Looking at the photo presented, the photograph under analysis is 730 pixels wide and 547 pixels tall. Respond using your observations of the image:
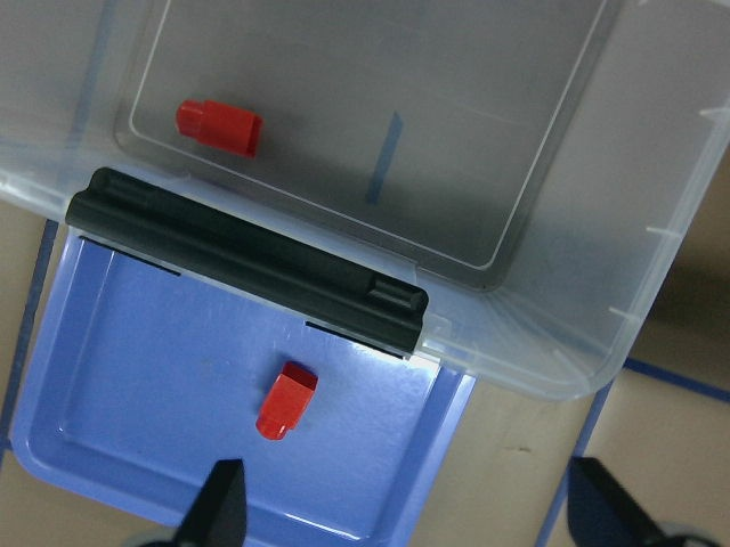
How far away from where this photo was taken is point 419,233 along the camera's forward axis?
0.424 metres

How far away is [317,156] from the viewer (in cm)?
41.3

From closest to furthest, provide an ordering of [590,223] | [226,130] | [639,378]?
[590,223] → [226,130] → [639,378]

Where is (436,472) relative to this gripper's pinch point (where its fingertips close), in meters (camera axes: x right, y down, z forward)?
(0.043, 0.107, 0.276)

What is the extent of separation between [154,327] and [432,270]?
235 mm

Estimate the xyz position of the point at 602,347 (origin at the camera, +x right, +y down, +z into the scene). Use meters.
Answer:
(0.121, 0.039, 0.275)

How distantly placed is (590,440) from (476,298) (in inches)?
6.62

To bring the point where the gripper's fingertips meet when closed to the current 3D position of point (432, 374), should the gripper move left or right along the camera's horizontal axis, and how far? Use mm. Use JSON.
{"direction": "right", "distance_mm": 41}

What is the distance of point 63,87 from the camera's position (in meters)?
0.393

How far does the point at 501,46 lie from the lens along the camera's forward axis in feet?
1.324

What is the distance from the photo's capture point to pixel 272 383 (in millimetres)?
445

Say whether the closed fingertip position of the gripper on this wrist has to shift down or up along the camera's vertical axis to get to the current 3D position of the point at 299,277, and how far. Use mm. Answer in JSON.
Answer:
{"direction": "up", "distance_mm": 56}

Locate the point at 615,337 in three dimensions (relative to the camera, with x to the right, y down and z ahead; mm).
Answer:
(125, 33, 268)

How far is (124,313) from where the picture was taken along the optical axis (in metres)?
0.435

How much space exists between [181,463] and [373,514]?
173mm

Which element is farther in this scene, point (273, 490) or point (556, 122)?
point (273, 490)

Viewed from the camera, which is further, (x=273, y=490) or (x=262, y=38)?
(x=273, y=490)

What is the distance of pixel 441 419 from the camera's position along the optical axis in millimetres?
431

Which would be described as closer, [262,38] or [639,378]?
[262,38]

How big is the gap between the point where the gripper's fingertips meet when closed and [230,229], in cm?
15.2

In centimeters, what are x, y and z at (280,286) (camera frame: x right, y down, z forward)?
(-4.4, 0.7, 26.0)

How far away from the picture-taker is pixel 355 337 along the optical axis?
0.906 feet

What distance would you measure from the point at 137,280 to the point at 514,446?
348 mm

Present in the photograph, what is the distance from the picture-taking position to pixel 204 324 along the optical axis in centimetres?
43.7

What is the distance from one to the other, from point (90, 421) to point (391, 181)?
326 millimetres

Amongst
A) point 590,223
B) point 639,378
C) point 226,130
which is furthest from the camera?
point 639,378

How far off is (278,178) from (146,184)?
16.4cm
